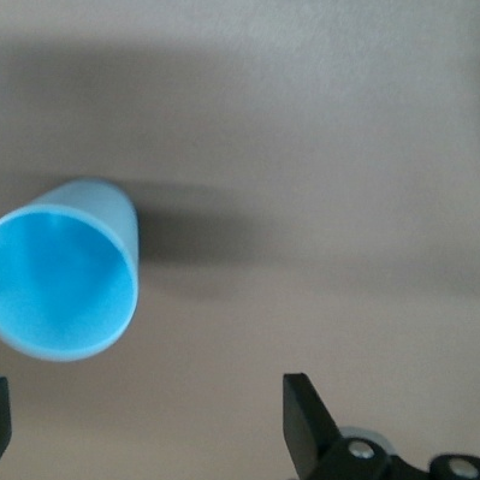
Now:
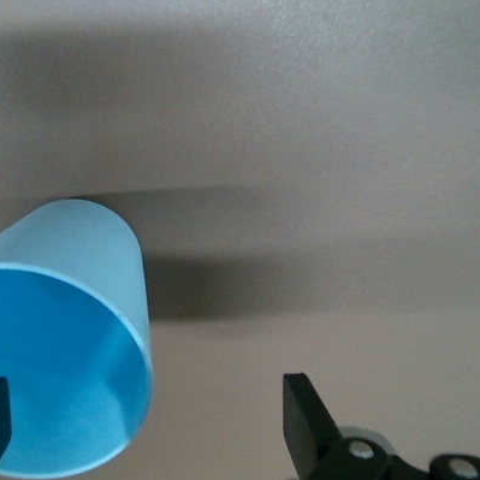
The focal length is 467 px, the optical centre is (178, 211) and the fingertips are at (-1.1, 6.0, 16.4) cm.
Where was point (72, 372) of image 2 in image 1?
[82, 294]
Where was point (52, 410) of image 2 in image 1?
[67, 314]
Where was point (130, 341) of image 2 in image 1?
[126, 273]
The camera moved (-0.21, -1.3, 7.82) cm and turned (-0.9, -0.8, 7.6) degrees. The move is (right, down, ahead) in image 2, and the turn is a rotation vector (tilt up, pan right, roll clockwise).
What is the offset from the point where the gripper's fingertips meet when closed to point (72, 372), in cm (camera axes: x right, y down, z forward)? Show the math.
Match in image 1: (82, 294)
Lens distortion: small
Without the rotation = (82, 294) rotated by (0.9, 0.8, -7.6) degrees = (100, 298)
Shift in y = 298 - 372 = -74 px
Pixels from centre = 298 - 211 = 87 px
Depth = (focal length * move down - pixels from centre * move ahead) / shift = (467 * (-1.3) - 87 * 7.82) / (-74) = (-607.1 - 680.34) / (-74) = -1287.44 / (-74) = 17.4 cm
Right of the camera = (x - centre x) * depth / focal length = (72 - 178) * 17.4 / 467 = -3.9 cm
Down from the camera = (y - centre y) * depth / focal length = (372 - 211) * 17.4 / 467 = 6.0 cm
Offset = (right, down, depth) - fingertips = (-3.9, 6.0, 17.4) - (-1.1, 6.0, 16.4) = (-2.8, 0.0, 1.0) cm
If I closed now, would that point be between the fingertips? maybe
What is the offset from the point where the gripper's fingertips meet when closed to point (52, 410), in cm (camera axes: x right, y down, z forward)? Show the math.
Match in image 1: (67, 314)
Lens distortion: small
Without the rotation = (67, 314) rotated by (0.9, 0.8, -7.6) degrees = (88, 319)
Shift in y = 319 - 410 = -91 px
Pixels from centre = 319 - 211 = 108 px
Depth = (focal length * move down - pixels from centre * move ahead) / shift = (467 * (-1.3) - 108 * 7.82) / (-91) = (-607.1 - 844.56) / (-91) = -1451.66 / (-91) = 16.0 cm
Right of the camera = (x - centre x) * depth / focal length = (52 - 178) * 16.0 / 467 = -4.3 cm
Down from the camera = (y - centre y) * depth / focal length = (410 - 211) * 16.0 / 467 = 6.8 cm
Offset = (right, down, depth) - fingertips = (-4.3, 6.8, 16.0) - (-1.1, 6.0, 16.4) = (-3.2, 0.8, -0.4) cm
If I closed now, would that point be between the fingertips? maybe
